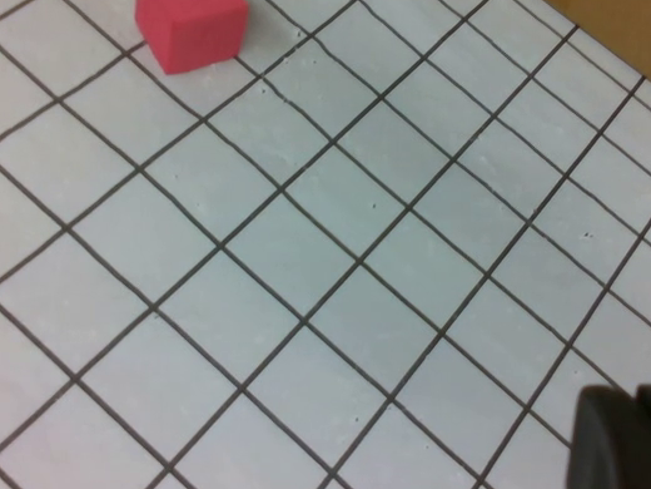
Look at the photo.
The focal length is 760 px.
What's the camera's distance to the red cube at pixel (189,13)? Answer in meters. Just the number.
0.315
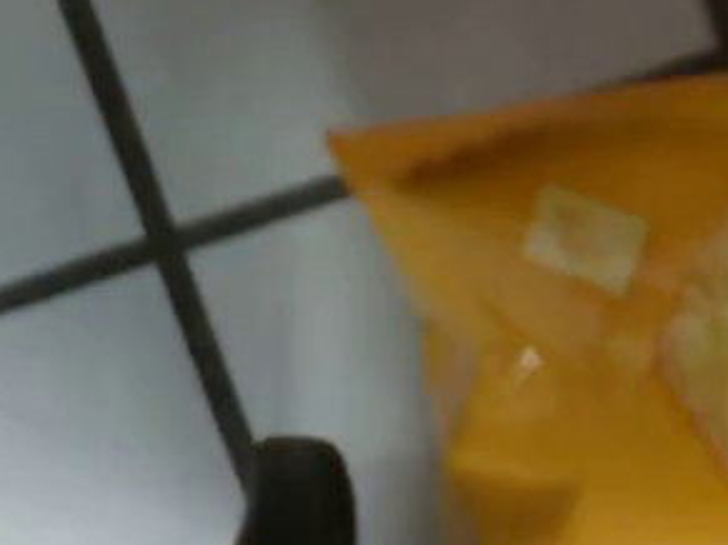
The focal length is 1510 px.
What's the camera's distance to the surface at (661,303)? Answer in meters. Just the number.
0.124
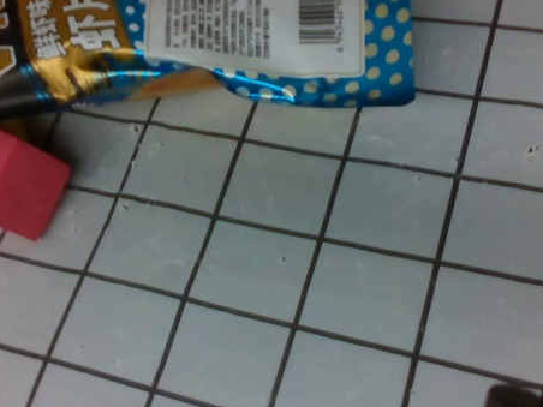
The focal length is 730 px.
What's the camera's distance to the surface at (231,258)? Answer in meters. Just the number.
0.301
